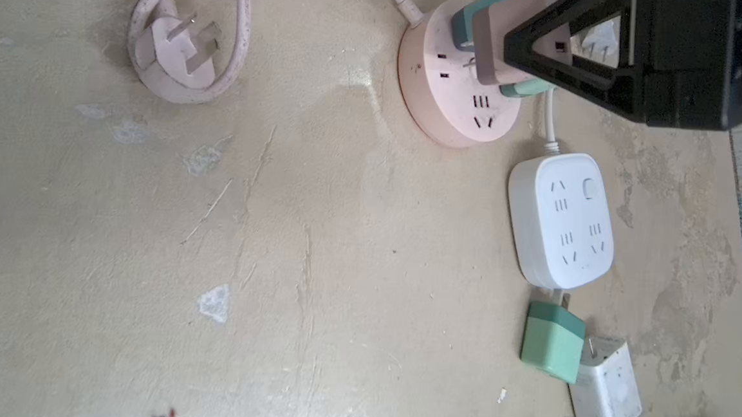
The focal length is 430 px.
- If the camera had to face away from the white square power strip at (x=562, y=223), which way would it rotate, left or right?
a) right
b) left
- b
- If depth is the z coordinate along the optical axis, pointing away from the lens, is the depth of the three-pin pink wall plug lower than that of the loose green adapter at (x=552, y=343)?
a) no
b) yes
- b
- A robot computes the horizontal offset from the round pink power strip at (x=444, y=96) to the white adapter at (x=608, y=390) in image pixels, with x increasing rightward. Is that offset positive or negative?
a) positive
b) negative
- a
- If someone behind the camera can't find the three-pin pink wall plug, should I say check to the left or right of the loose green adapter at (x=552, y=343)?
a) right
b) left
- b
- Which vertical rule-of-thirds line is the three-pin pink wall plug nearer to: right or left?
a) left
b) right
- a
- To bring the white square power strip at (x=562, y=223) toward the round pink power strip at (x=444, y=96), should the gripper drag it rightward in the image?
a) no
b) yes
- a
